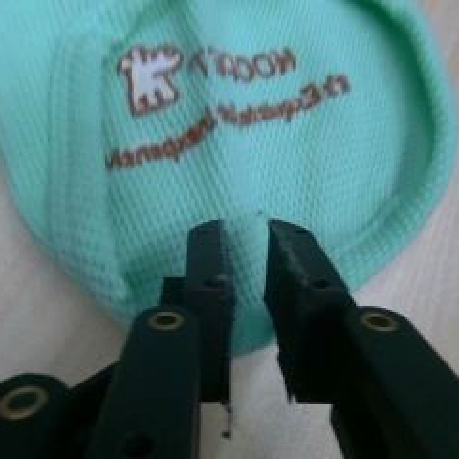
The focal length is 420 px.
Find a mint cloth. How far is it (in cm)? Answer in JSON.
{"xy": [186, 111], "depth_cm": 11.0}
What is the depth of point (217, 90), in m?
0.11
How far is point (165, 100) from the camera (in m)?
0.11
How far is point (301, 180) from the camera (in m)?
0.12
